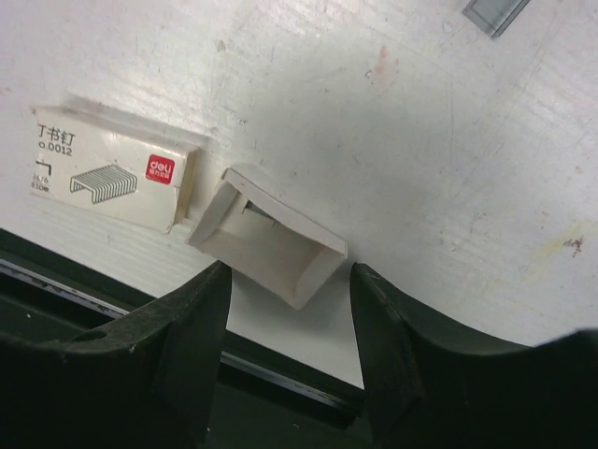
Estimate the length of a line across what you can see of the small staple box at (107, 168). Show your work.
True size ~ 3.2 cm
Edges: (95, 211), (121, 122)
Size in the image = sqrt((121 - 95)**2 + (211 - 122)**2) = 93 px
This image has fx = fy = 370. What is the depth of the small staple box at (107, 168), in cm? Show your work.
Distance = focal length * true size / size in the image = 370 * 3.2 / 93 = 12.7 cm
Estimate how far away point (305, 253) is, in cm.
14.5
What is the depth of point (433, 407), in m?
0.063
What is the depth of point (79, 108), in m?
0.131
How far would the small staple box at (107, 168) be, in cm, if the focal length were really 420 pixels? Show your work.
Distance = focal length * true size / size in the image = 420 * 3.2 / 93 = 14.5 cm
